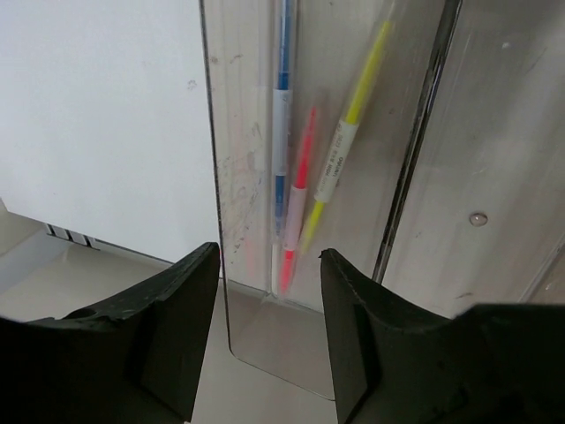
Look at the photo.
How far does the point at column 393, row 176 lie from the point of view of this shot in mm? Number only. 181
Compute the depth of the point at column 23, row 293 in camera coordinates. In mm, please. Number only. 354
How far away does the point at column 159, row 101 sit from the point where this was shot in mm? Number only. 217
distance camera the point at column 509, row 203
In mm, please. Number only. 165
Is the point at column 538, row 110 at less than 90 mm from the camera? no
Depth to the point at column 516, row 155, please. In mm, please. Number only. 153
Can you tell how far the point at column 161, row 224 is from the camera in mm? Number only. 284
